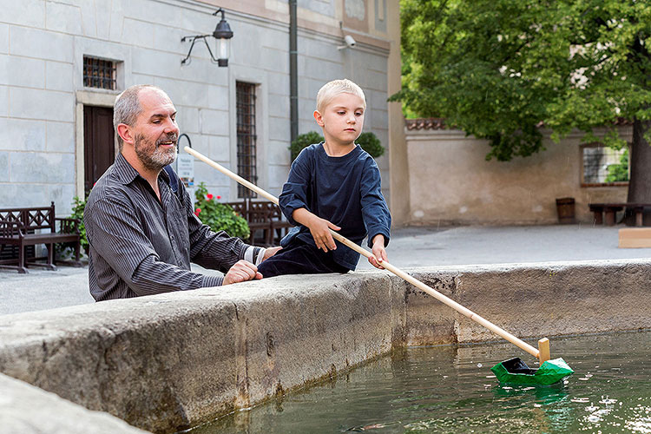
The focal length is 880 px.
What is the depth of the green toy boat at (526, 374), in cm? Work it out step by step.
Edges: (491, 370), (574, 372)
Real size ≈ 33.4 cm
Apparent size = √((574 − 491)² + (372 − 370)²) = 83 px
Depth = focal length × real size / apparent size = 880 × 33.4 / 83 = 354.1 cm
